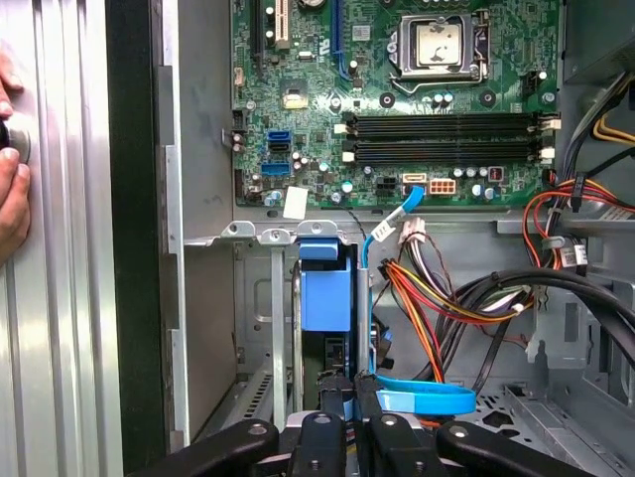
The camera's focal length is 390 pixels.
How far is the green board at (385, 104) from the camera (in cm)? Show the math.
Actual size ≈ 24.9 cm
Endpoints: (233, 104), (555, 104)
Size in the image = 555 - 233 = 322 px
Distance = focal length × actual size / size in the image = 390 × 24.9 / 322 = 30.2 cm
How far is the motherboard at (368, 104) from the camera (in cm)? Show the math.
Actual size ≈ 25.0 cm
Endpoints: (233, 104), (556, 104)
Size in the image = 556 - 233 = 323 px
Distance = focal length × actual size / size in the image = 390 × 25.0 / 323 = 30.2 cm
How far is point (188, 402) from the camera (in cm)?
17.1
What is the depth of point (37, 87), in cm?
34.3
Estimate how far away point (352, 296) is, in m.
0.179
